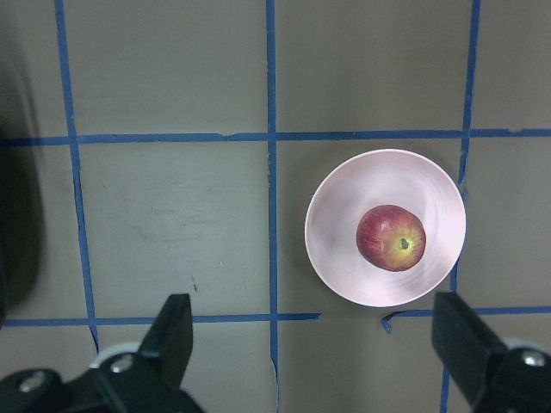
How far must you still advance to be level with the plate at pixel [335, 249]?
33.9 centimeters
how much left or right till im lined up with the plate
4.7 centimeters to the right
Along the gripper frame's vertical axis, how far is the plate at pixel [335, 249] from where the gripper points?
8.9 centimeters down
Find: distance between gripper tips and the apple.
29.9 centimeters
